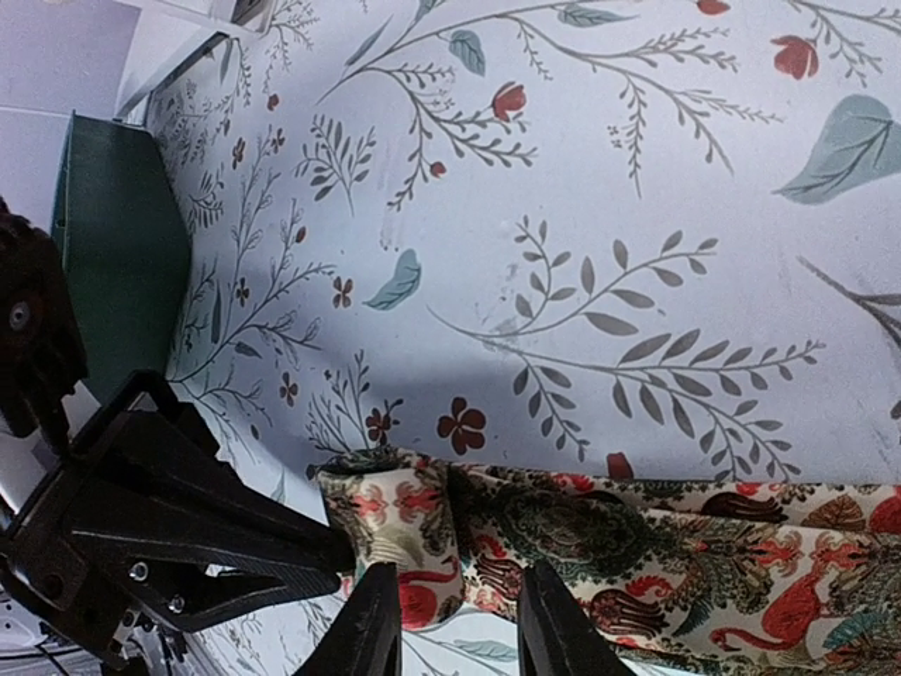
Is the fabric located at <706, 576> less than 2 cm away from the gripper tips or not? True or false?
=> False.
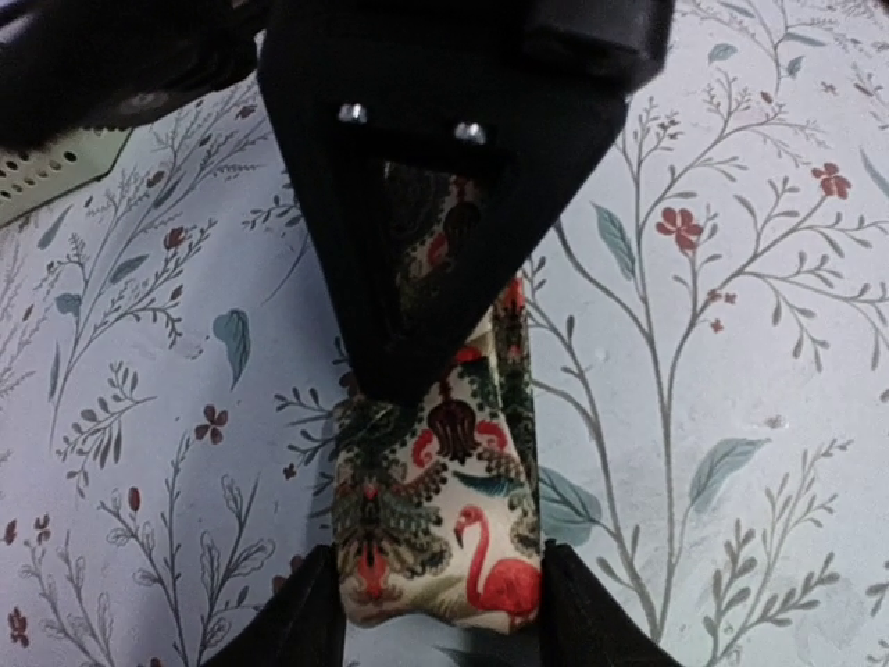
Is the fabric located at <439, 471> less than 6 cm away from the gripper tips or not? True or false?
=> True.
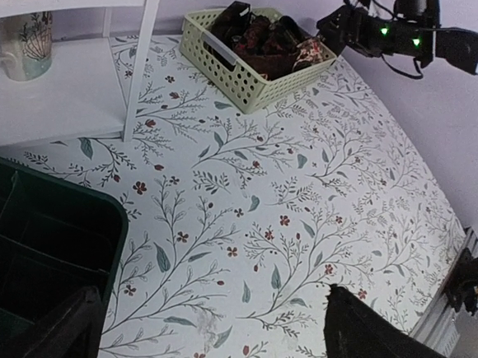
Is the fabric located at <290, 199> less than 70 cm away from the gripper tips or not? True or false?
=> True.
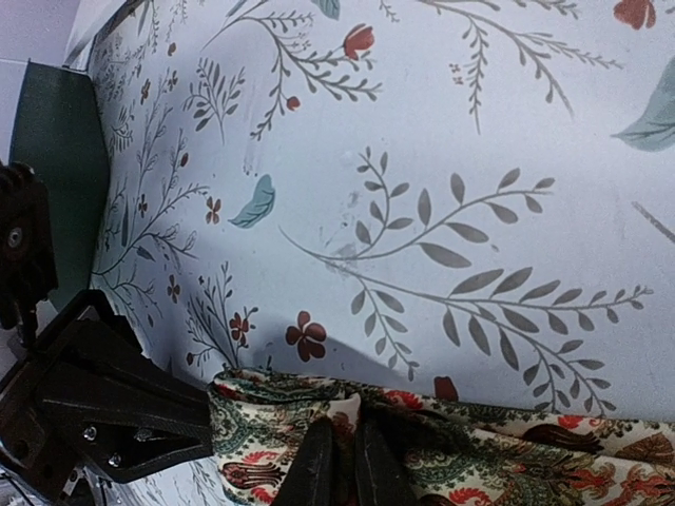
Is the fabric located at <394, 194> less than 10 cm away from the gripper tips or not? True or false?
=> True.
